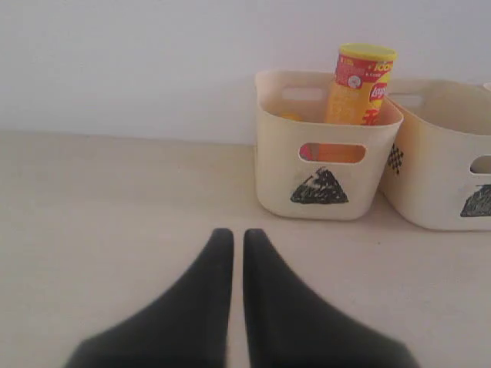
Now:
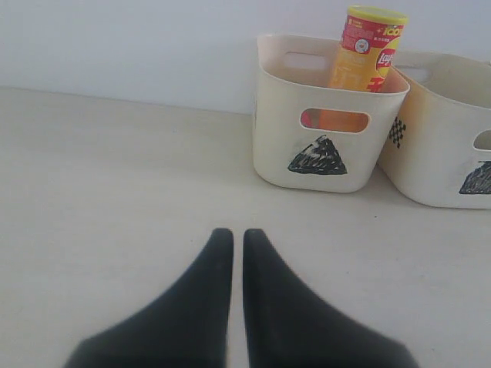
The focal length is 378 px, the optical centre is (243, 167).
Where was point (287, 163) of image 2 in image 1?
[290, 194]
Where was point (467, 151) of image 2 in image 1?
[464, 175]
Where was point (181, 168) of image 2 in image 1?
[187, 204]
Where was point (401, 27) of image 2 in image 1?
[391, 62]
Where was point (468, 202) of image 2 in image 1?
[469, 225]
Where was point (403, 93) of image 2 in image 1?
[397, 124]
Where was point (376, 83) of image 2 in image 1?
[371, 115]
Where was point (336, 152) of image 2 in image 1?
[336, 182]
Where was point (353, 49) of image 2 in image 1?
[346, 85]
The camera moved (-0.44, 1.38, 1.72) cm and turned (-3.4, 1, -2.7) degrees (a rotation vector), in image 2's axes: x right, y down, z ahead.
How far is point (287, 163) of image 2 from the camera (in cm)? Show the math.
In image 1: (290, 194)
Lens distortion: small
Corrected for the turn = (290, 194) rotated by (3.4, -1, 2.7) degrees = (282, 174)
Disparity in y = 174 - 163 = 11 px
Pixels from centre = 174 - 167 = 7 px
Depth = (focal length * move down - pixels from centre * move ahead) / disparity = (378 * 1.38 - 7 * 1.72) / 11 = (521.64 - 12.04) / 11 = 509.6 / 11 = 46.3 cm
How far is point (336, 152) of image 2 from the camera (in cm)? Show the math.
In image 1: (336, 182)
Lens distortion: small
Corrected for the turn = (336, 182) rotated by (3.4, -1, 2.7) degrees = (329, 164)
Disparity in y = 164 - 152 = 12 px
Pixels from centre = 164 - 167 = -3 px
Depth = (focal length * move down - pixels from centre * move ahead) / disparity = (378 * 1.38 - (-3) * 1.72) / 12 = (521.64 - (-5.16)) / 12 = 526.8 / 12 = 43.9 cm
